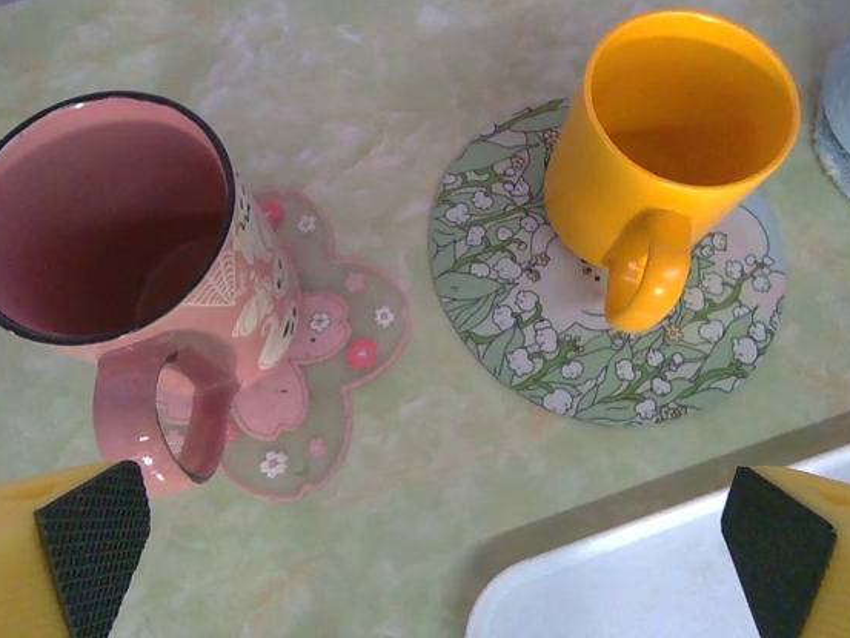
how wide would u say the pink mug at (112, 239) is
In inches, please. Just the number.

2.8

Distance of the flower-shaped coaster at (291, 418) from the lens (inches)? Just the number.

11.1

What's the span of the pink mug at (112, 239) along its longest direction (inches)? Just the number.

5.0

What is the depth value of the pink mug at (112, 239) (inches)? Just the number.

10.0

